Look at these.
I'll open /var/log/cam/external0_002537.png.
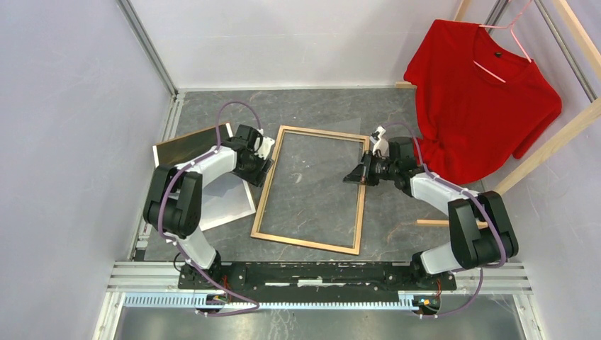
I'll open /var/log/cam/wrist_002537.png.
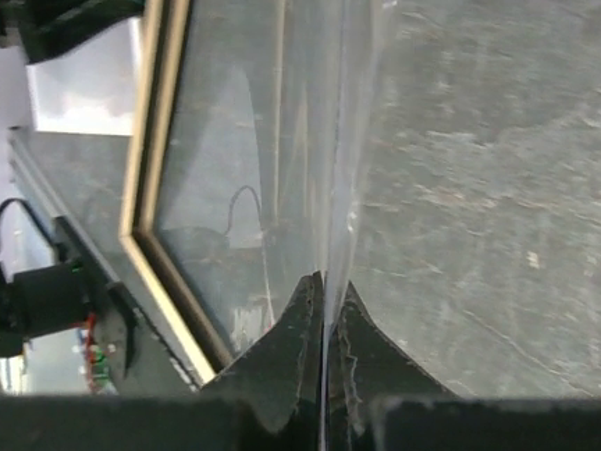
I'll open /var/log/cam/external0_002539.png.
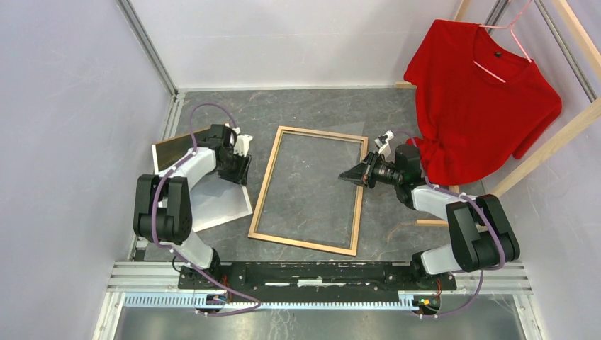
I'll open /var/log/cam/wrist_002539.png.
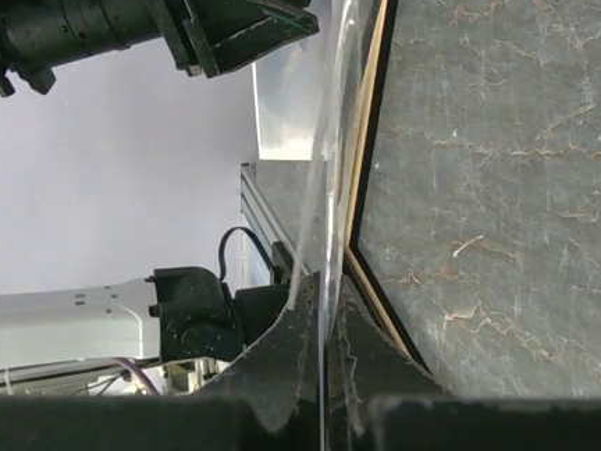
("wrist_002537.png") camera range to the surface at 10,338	52.6 cm
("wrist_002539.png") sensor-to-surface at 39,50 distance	40.6 cm
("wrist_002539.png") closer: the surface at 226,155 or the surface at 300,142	the surface at 300,142
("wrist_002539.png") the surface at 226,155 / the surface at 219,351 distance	37.5 cm
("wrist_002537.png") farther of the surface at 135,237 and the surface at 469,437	the surface at 135,237
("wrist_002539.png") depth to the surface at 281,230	68.6 cm
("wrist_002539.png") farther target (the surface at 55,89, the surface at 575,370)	the surface at 55,89
